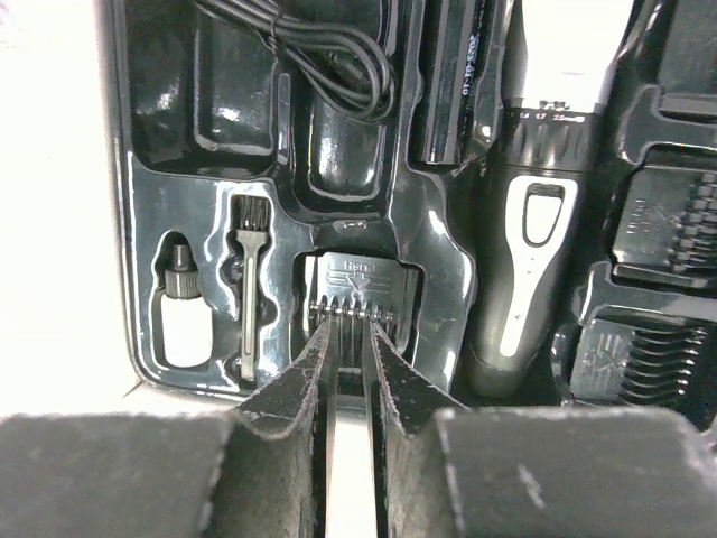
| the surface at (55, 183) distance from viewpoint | 23.0 cm |
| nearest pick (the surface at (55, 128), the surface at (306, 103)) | The surface at (306, 103) |
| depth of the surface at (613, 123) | 15.0 cm |
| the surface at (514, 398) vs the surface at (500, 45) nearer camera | The surface at (500, 45) |
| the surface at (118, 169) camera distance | 16.5 cm |
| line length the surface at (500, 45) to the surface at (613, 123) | 4.8 cm |
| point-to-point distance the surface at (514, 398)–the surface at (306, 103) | 15.6 cm |
